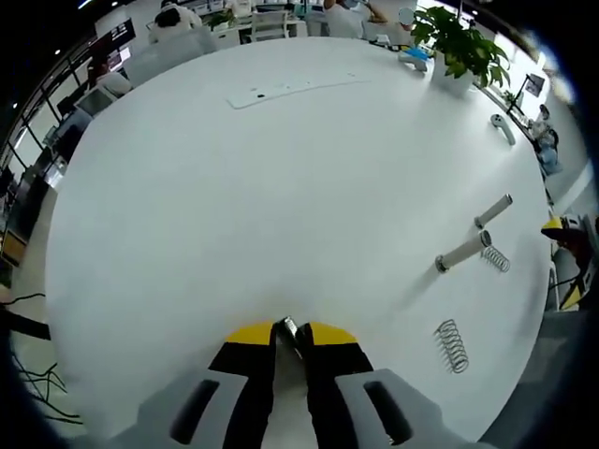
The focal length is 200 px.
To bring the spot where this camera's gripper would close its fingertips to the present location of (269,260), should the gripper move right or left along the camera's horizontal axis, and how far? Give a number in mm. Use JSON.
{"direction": "left", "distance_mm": 22}

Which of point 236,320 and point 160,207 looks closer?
point 236,320

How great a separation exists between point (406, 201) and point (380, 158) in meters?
0.06

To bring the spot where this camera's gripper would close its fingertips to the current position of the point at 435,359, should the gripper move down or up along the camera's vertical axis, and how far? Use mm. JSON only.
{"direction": "down", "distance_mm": 44}

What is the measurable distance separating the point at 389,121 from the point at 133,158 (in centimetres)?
37.4

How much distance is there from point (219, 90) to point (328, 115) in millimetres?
213

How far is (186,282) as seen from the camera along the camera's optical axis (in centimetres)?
13.5

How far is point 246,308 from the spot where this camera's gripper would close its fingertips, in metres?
0.04

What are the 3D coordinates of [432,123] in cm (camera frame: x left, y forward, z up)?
(-24.1, 24.0, 19.2)

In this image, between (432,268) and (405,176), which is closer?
(432,268)

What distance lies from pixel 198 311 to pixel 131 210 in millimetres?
143

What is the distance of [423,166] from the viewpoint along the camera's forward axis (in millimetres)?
188

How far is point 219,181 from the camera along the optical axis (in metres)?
0.17

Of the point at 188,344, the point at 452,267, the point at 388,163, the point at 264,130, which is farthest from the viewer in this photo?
the point at 264,130

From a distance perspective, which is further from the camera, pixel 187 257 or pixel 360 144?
pixel 360 144

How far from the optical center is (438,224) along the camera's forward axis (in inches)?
6.14

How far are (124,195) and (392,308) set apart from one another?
300 millimetres

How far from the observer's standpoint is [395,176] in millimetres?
179

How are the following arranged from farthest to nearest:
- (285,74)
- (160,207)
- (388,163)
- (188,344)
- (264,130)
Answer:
(285,74), (264,130), (388,163), (160,207), (188,344)

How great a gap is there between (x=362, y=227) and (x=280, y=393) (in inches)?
5.51

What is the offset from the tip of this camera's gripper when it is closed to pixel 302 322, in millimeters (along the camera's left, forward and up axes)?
(-2, 9, -1)

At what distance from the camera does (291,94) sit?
0.25 m

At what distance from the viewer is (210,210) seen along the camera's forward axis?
16.1 cm

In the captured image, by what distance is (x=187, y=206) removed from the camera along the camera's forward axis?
0.536 feet

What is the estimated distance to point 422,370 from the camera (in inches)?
4.02

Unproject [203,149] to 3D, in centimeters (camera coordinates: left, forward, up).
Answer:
(10.4, 19.6, 9.7)

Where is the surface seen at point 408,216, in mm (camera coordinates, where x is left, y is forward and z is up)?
(-104, 159, 16)
